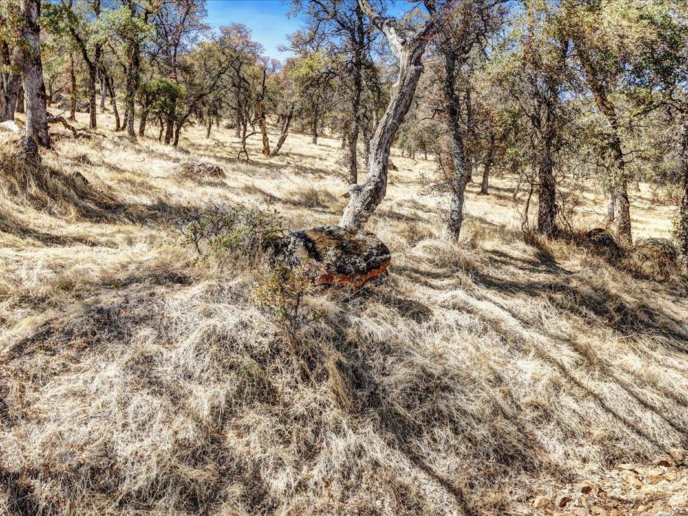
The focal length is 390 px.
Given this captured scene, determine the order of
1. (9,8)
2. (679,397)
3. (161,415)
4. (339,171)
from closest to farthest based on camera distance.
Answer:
(161,415), (679,397), (9,8), (339,171)

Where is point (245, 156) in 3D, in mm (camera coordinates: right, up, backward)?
(-5346, 5489, -21055)

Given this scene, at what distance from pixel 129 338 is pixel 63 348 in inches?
20.9

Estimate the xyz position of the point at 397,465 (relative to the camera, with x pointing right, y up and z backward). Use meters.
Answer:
(0.48, -1.88, -3.51)

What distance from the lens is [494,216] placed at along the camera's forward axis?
14234 mm

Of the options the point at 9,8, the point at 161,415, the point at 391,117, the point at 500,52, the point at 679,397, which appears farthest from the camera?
the point at 500,52

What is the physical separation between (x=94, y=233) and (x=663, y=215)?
29355 millimetres

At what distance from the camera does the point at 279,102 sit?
27390 mm

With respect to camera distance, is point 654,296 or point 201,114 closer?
point 654,296

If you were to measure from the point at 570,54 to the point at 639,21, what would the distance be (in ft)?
4.42

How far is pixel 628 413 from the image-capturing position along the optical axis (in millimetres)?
4575

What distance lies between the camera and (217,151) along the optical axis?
2102cm

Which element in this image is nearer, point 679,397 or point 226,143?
point 679,397

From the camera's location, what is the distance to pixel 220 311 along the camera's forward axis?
431 centimetres

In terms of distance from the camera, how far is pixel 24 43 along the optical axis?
7.00m

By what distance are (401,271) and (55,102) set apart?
37255 millimetres

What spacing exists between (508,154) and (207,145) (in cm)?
1917

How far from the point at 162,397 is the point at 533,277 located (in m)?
6.54

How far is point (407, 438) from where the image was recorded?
3767 mm

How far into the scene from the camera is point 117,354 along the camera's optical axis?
3.66 m

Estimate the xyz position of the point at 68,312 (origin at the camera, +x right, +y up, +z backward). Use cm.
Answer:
(-276, -55, -390)

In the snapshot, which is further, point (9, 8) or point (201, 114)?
point (201, 114)

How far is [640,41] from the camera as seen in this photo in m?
8.40
